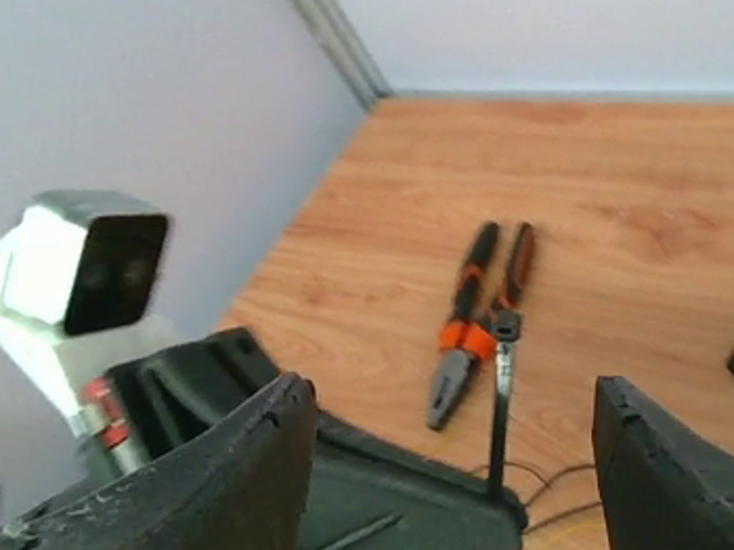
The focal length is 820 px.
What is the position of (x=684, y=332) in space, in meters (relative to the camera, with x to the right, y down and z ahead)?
(0.228, 0.042, 0.565)

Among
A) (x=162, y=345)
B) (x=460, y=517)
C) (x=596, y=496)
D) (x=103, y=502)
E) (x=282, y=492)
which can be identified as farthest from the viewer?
(x=596, y=496)

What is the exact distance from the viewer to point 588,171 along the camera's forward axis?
722 mm

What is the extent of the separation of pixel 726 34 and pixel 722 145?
93 mm

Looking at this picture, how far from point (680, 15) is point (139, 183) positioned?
0.531m

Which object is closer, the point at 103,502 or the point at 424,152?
the point at 103,502

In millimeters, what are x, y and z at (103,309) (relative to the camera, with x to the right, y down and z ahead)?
(-84, 11, 273)

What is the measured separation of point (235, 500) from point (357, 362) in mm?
624

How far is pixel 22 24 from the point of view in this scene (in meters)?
0.739

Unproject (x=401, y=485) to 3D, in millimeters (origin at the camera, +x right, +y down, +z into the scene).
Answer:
(10, 62, 239)

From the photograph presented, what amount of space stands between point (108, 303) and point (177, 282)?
614 mm

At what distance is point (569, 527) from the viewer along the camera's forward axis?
52.1 centimetres

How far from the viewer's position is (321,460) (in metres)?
0.245

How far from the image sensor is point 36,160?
76.2 centimetres

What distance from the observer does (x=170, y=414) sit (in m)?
0.251

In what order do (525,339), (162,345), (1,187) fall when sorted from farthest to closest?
(1,187), (525,339), (162,345)

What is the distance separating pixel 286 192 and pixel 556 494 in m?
0.529

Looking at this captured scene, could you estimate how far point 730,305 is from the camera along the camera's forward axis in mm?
559

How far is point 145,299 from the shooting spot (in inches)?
11.47

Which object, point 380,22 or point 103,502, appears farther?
point 380,22

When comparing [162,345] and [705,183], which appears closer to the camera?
[162,345]

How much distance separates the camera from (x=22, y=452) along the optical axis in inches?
30.94

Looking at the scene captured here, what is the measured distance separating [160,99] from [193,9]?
0.100m
